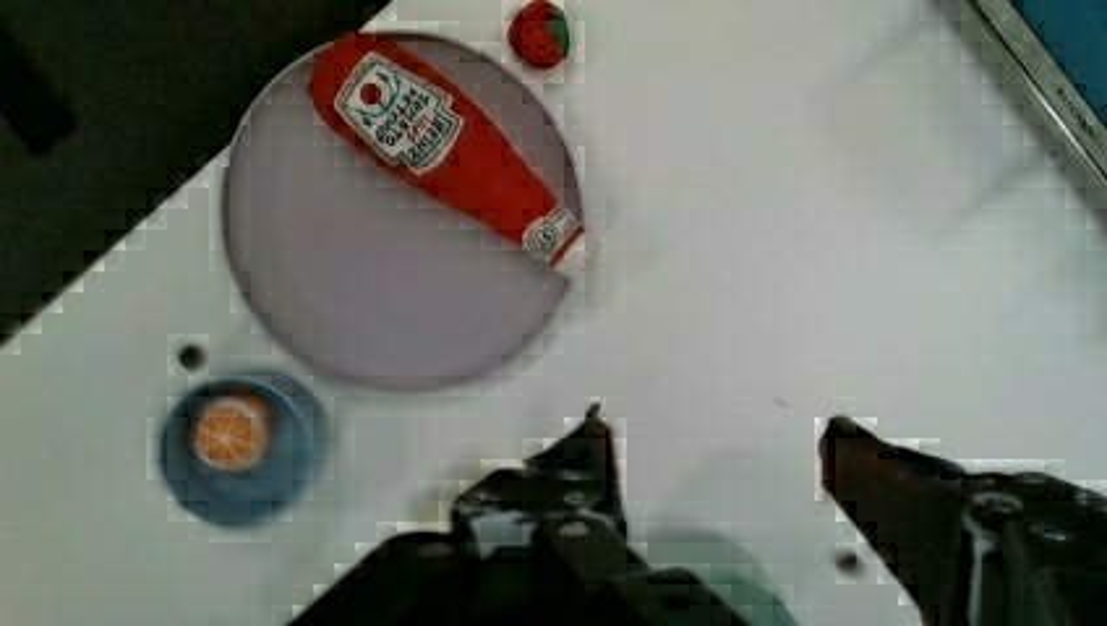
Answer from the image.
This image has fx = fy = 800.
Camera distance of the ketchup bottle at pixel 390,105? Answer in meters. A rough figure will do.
0.54 m from the camera.
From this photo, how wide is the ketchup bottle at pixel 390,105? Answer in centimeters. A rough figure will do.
Looks like 7 cm.
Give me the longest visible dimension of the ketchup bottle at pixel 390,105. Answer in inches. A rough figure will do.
Roughly 9 in.
